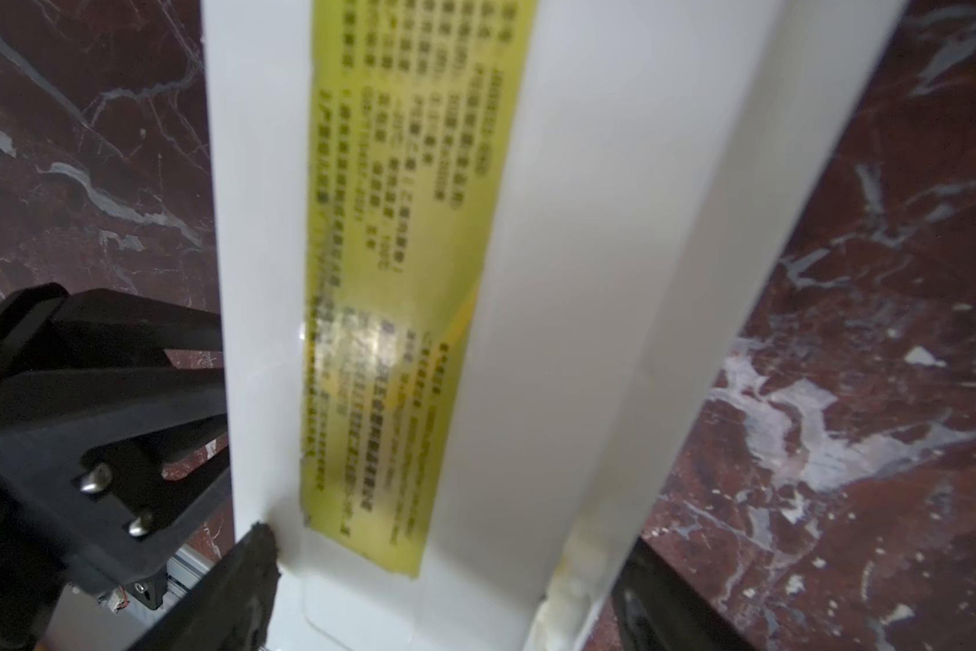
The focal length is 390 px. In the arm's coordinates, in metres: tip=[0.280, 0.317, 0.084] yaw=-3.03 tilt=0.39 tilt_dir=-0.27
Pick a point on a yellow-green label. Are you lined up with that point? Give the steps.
Yellow-green label: pixel (421, 32)
Spot straight below the gripper: (440, 539)
Gap right in the image ≈ 0.003 m
Gap up in the image ≈ 0.094 m
Image right, in the arm's axes = (cos(yaw), sin(yaw)) = (cos(-3.03), sin(-3.03)) = (-0.994, -0.111)
Image up, in the arm's axes = (-sin(yaw), cos(yaw)) = (0.111, -0.994)
Move = gap right * image right + gap up * image up = 0.003 * (-0.994, -0.111) + 0.094 * (0.111, -0.994) = (0.007, -0.094) m
Goal = tip + move = (0.280, 0.317) + (0.007, -0.094) = (0.287, 0.223) m
Distance to move = sqrt(0.007^2 + (-0.094)^2) = 0.094 m
Lined up (within 0.02 m)? 0.094 >= 0.02, so no
